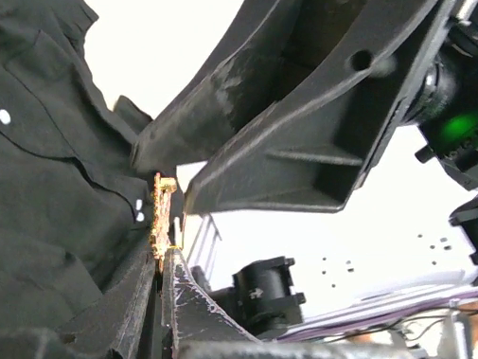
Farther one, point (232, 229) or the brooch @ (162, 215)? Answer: Point (232, 229).
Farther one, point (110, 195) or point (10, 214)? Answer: Point (110, 195).
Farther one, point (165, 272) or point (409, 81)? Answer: Point (409, 81).
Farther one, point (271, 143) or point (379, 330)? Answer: Point (379, 330).
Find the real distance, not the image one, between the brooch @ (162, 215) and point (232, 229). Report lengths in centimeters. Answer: 70.2 cm.
